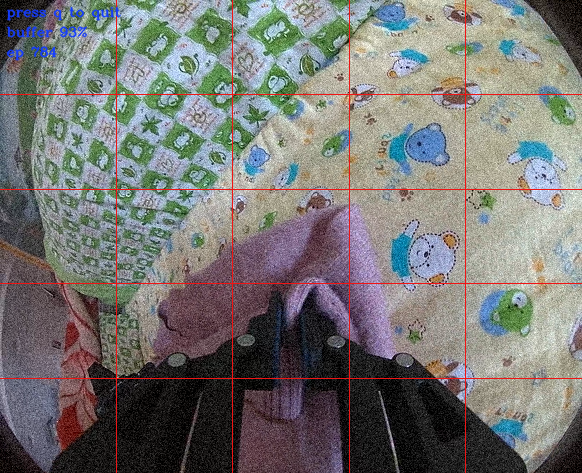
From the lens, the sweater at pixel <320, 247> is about 12.3 centimeters away.
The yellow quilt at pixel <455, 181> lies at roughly 8.3 centimeters from the camera.
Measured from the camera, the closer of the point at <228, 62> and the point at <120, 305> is the point at <228, 62>.
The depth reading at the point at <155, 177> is 25.8 centimeters.
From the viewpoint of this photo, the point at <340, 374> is 6.6 centimeters away.
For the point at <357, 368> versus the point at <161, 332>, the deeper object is the point at <161, 332>.
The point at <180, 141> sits 22.4 centimeters from the camera.
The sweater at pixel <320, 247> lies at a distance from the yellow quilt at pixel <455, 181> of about 8.1 centimeters.
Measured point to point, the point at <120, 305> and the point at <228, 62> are 86.7 centimeters apart.
